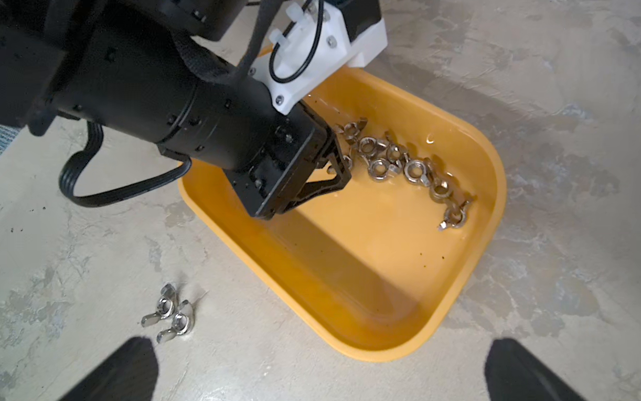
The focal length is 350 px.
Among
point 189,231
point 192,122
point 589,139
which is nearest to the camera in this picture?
point 192,122

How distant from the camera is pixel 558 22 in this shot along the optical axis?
1.020 feet

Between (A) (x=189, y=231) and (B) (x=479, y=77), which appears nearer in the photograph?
(B) (x=479, y=77)

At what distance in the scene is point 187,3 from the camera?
0.13 metres

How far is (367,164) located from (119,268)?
0.916 feet

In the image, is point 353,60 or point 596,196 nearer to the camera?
point 353,60

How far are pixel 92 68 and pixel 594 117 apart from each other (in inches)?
13.58

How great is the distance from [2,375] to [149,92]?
409mm

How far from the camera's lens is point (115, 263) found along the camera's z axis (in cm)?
38.6

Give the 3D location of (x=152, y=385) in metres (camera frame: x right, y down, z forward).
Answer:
(-0.046, 0.046, 0.102)

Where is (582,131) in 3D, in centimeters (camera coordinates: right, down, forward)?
(21.1, -5.3, 28.2)

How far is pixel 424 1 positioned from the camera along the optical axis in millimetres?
360

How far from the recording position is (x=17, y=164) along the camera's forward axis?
483 millimetres

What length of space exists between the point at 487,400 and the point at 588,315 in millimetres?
88

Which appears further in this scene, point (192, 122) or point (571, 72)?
point (571, 72)

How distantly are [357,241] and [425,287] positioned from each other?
0.06m

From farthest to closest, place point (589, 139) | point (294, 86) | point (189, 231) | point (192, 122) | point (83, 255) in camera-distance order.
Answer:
1. point (83, 255)
2. point (189, 231)
3. point (589, 139)
4. point (294, 86)
5. point (192, 122)

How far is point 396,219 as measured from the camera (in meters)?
0.31

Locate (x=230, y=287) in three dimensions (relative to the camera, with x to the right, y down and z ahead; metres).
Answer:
(-0.084, 0.073, 0.338)

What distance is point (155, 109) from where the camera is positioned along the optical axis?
157mm

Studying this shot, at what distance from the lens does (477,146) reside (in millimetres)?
243

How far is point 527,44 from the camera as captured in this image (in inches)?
12.39

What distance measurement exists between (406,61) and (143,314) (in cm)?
35.0
